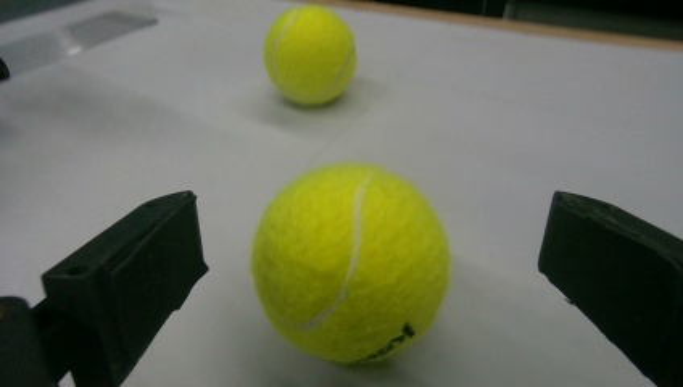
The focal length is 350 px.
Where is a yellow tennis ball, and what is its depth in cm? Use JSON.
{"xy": [351, 257], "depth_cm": 9.1}
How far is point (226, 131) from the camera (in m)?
0.245
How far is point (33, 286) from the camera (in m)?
0.159
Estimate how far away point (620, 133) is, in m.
0.227
